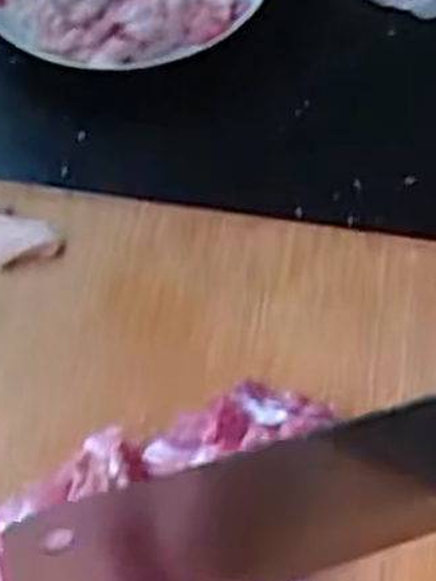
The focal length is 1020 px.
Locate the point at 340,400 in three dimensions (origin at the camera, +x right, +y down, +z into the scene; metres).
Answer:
(0.051, 0.046, 0.429)

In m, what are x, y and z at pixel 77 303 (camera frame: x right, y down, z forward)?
(-0.063, 0.006, 0.458)

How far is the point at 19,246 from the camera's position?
1.532 feet

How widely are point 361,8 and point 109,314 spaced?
0.787 feet

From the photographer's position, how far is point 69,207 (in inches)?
19.07

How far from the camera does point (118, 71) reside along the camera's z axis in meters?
0.514

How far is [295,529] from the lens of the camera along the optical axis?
0.317m

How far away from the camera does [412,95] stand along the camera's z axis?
0.545 meters

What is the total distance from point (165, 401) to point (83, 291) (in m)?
0.067

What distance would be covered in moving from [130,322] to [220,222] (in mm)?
64

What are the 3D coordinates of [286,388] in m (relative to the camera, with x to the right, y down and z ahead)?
(0.029, 0.041, 0.437)

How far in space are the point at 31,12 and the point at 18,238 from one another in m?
0.153

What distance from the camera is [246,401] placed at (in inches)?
16.33

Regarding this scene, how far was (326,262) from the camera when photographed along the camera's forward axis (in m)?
0.467

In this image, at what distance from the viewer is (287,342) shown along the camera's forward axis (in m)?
0.447

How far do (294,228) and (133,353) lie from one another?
95 millimetres

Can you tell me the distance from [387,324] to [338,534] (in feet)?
0.463

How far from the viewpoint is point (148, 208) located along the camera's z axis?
1.563ft
